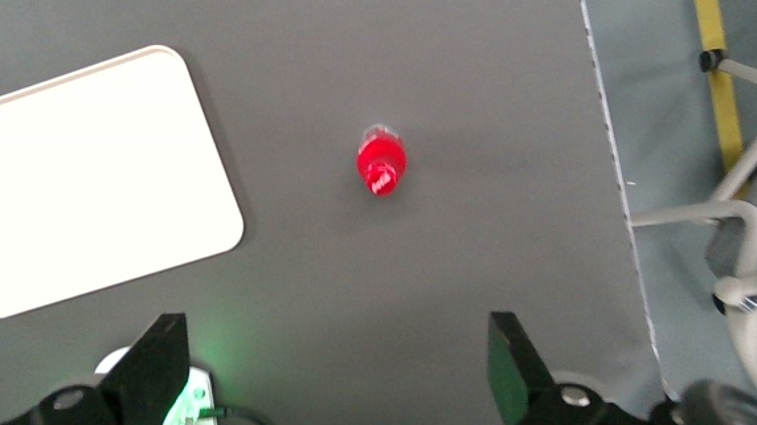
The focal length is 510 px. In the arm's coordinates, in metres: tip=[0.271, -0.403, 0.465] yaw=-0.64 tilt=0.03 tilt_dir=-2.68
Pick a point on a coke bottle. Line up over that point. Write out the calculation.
Coke bottle: at (380, 162)
Where the gripper would land: (363, 129)
Gap right in the picture ≈ 0.018 m
Gap up in the picture ≈ -0.011 m
Picture right, in the arm's axes = (cos(yaw), sin(yaw)) = (cos(-0.64), sin(-0.64)) = (0.802, -0.597)
Picture up, in the arm's axes = (-sin(yaw), cos(yaw)) = (0.597, 0.802)
Move = gap right × picture right + gap up × picture up = 0.018 × (0.802, -0.597) + (-0.011) × (0.597, 0.802) = (0.008, -0.020) m
New position = tip + move = (0.271, -0.403) + (0.008, -0.020) = (0.279, -0.423) m
Distance to move = √(0.008² + (-0.020)²) = 0.022 m
Lined up before the move (within 0.02 m)? 0.022 ≥ 0.02, so no
